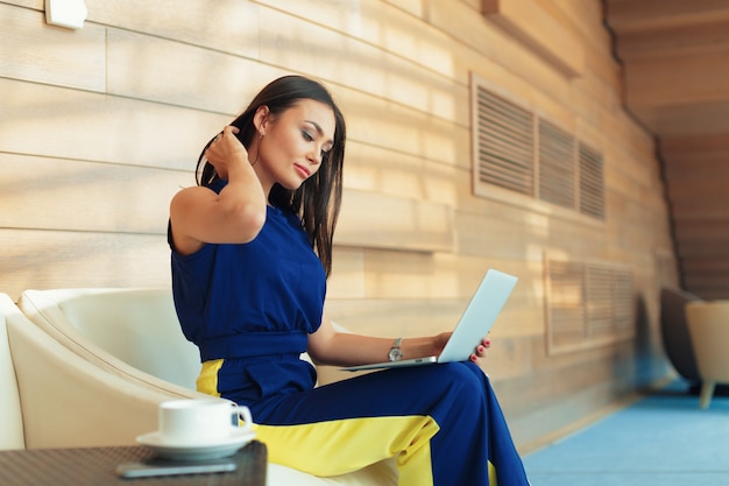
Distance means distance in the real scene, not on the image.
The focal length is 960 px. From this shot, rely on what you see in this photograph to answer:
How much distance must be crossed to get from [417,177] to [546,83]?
1764 mm

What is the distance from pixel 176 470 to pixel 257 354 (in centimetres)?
74

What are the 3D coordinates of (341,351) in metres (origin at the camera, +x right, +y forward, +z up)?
(-0.05, 2.09, -0.24)

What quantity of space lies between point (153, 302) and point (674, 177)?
666 cm

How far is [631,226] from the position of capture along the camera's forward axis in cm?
674

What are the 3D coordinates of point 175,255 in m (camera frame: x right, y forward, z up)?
(-0.35, 1.77, -0.02)

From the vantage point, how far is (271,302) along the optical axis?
1801mm

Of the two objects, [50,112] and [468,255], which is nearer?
[50,112]

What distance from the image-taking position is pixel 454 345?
5.63 feet

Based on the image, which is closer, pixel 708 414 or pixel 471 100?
pixel 471 100

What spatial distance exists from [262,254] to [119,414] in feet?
1.38

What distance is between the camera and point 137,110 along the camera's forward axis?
7.06ft

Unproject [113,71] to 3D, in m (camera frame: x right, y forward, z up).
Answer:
(-0.54, 2.09, 0.37)

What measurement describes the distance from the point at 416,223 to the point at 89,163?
1359 millimetres

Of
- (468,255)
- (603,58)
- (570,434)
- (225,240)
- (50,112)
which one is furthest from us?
(603,58)

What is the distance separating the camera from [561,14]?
5043 mm

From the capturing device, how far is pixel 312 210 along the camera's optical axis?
2082mm

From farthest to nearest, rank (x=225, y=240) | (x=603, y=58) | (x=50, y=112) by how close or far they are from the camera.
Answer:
(x=603, y=58) → (x=50, y=112) → (x=225, y=240)

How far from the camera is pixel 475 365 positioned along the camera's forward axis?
5.83ft

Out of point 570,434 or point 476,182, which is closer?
point 476,182

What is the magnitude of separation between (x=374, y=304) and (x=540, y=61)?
2217 mm

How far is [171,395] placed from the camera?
155 centimetres

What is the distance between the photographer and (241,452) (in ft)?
3.79
